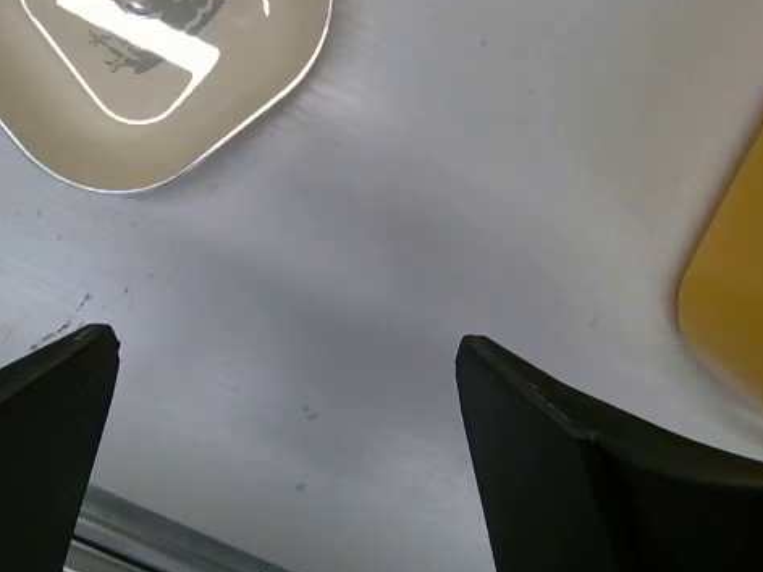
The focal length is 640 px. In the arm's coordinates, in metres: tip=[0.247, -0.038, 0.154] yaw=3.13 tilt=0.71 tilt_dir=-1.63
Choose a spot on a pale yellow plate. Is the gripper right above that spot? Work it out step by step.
Pale yellow plate: pixel (126, 20)
Where the gripper would land: (284, 255)
Error right in the image: about -0.067 m
Error up in the image: about 0.103 m
Image right, in the arm's axes = (cos(yaw), sin(yaw)) = (cos(3.13), sin(3.13)) = (-1.000, 0.012)
Image up, in the arm's axes = (-sin(yaw), cos(yaw)) = (-0.012, -1.000)
Move = error right * image right + error up * image up = -0.067 * (-1.000, 0.012) + 0.103 * (-0.012, -1.000) = (0.066, -0.104) m
New position = tip + move = (0.247, -0.038) + (0.066, -0.104) = (0.313, -0.142) m
Length of the move = sqrt(0.066^2 + (-0.104)^2) = 0.123 m
Lined up (within 0.02 m)? 0.123 >= 0.02, so no
